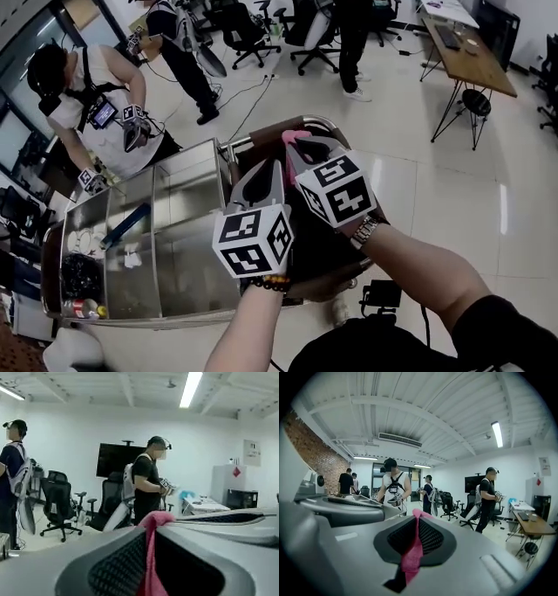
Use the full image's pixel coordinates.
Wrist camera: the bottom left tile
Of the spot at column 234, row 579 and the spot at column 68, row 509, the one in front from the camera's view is the spot at column 234, row 579.
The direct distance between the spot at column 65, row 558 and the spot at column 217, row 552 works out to 7.6 cm.
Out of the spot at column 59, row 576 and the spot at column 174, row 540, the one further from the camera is the spot at column 174, row 540.
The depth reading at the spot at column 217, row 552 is 7.6 cm.
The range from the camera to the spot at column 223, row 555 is 7.2 cm.
